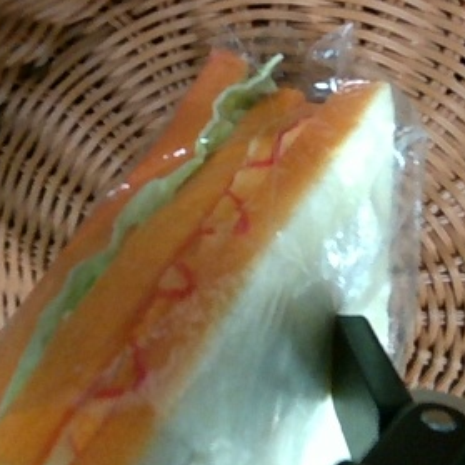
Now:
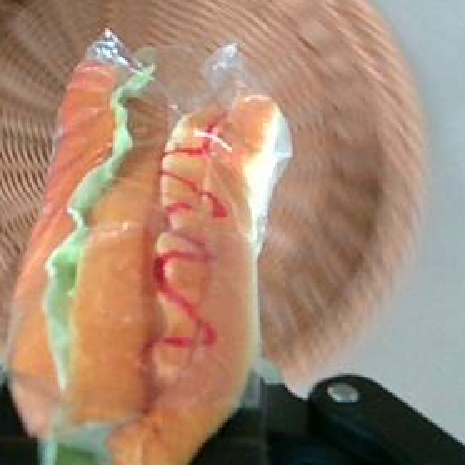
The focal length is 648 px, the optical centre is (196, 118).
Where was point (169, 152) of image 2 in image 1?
moved
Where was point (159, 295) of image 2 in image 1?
moved
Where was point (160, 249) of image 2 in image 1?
moved
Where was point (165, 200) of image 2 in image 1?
moved
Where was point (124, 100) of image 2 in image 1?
moved
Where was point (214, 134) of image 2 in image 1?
moved
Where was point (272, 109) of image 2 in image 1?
moved
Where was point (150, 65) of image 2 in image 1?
moved
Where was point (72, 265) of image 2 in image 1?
moved
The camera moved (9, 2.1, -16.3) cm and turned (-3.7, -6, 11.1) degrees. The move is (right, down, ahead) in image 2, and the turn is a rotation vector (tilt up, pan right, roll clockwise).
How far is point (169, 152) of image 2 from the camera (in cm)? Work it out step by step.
Match in image 1: it moved, so can't triangulate
Depth by eye ~ 13.1 cm
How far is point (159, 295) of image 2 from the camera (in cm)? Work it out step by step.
Match in image 1: it moved, so can't triangulate
Depth by eye ~ 10.7 cm
